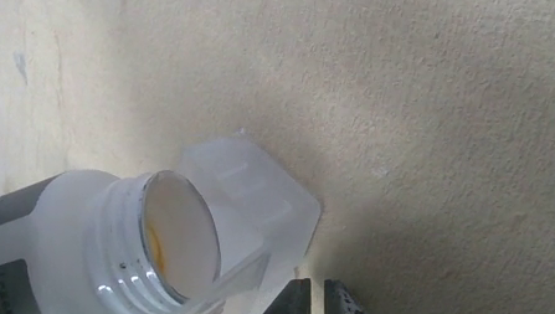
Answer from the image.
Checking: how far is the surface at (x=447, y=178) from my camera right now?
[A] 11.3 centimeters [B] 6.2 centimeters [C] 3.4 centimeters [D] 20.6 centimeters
[A]
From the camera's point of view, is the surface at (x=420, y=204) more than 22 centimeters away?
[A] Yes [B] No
[B]
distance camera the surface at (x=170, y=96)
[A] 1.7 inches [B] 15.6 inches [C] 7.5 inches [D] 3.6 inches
[C]
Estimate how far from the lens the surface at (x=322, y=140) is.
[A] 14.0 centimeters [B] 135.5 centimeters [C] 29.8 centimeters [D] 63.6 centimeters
[A]
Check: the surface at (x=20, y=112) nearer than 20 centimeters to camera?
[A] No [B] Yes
[A]
